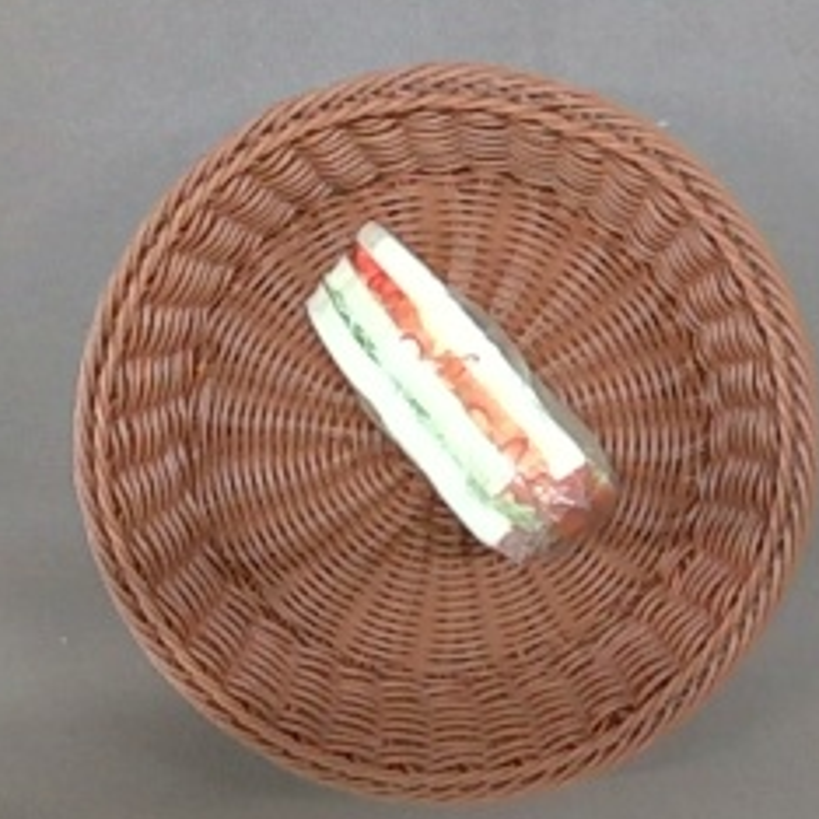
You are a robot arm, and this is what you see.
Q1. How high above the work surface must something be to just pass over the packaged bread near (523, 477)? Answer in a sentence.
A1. Its top is 0.133 m up.

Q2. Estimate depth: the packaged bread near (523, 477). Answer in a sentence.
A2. Its depth is about 0.462 m.

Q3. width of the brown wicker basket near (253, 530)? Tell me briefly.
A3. Maybe 0.291 m.

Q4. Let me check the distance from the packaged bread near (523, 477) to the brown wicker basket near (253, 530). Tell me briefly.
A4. Just about 0.166 m.

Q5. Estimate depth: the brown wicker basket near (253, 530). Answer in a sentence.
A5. The camera is 0.586 m from the brown wicker basket near (253, 530).

